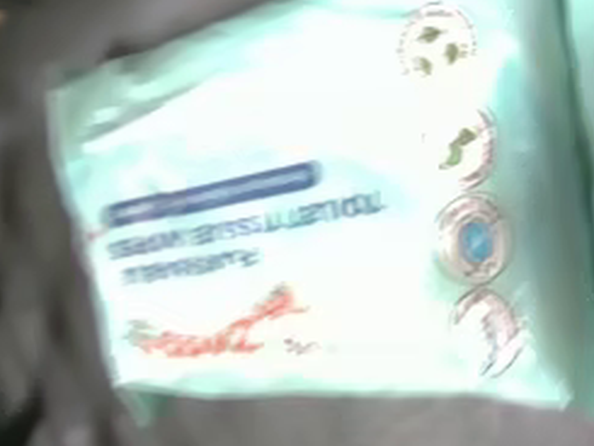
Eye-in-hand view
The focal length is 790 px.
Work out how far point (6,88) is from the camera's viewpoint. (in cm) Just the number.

20.8

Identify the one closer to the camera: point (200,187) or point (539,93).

point (539,93)

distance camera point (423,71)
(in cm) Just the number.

12.2

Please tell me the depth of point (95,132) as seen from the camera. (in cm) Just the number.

16.8

